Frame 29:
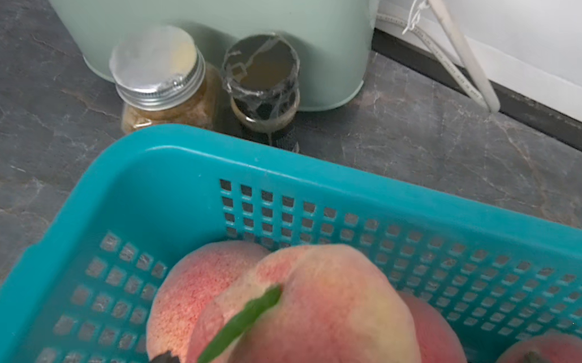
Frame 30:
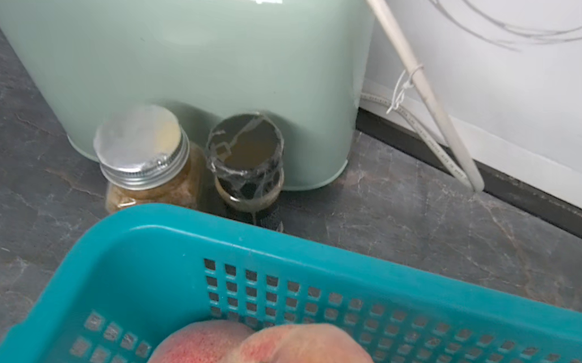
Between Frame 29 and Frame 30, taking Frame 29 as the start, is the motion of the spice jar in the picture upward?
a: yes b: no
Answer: b
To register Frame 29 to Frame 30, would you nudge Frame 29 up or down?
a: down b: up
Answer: a
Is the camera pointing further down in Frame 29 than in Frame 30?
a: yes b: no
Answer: a
